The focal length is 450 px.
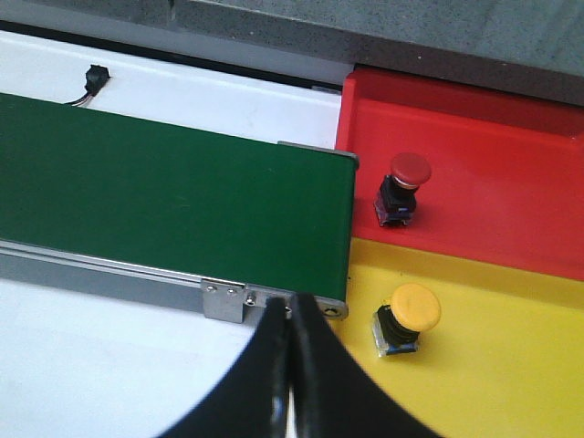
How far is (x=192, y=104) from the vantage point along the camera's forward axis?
541mm

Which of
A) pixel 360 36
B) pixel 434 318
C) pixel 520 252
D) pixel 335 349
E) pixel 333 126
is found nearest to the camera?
pixel 335 349

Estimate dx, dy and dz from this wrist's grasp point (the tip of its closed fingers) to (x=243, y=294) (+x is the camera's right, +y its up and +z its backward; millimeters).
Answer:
(-38, -33, -224)

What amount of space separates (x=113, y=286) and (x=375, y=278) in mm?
237

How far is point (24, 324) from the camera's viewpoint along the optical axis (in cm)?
37.2

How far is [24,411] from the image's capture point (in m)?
0.334

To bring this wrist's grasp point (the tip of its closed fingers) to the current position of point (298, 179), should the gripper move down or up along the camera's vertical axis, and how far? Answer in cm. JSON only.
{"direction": "up", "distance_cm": 5.8}

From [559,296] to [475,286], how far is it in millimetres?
78

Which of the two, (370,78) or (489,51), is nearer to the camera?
(489,51)

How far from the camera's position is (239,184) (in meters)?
0.391

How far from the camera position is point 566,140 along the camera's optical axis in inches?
22.35

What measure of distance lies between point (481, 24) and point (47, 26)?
1.760 ft

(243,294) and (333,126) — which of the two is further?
(333,126)

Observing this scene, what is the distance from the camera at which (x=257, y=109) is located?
0.547 metres

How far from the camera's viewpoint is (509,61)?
49.8cm

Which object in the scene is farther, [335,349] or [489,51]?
[489,51]

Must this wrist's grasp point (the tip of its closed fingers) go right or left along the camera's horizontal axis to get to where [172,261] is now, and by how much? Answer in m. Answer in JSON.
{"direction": "left", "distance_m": 0.092}

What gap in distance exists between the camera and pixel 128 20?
0.545 m

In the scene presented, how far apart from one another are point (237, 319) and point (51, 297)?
16.1 cm

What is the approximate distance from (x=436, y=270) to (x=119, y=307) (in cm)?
28.9

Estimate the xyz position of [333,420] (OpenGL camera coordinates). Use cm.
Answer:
(0.6, -3.0, -6.3)

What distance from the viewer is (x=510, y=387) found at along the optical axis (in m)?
0.379

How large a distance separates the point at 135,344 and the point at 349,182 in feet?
0.749

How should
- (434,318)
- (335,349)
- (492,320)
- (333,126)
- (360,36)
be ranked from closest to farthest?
1. (335,349)
2. (434,318)
3. (492,320)
4. (360,36)
5. (333,126)

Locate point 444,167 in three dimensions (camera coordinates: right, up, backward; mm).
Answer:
(180, 47, -521)

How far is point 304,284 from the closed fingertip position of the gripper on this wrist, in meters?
0.228

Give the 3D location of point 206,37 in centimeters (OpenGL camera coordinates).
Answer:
(-10.0, 20.7, -55.0)
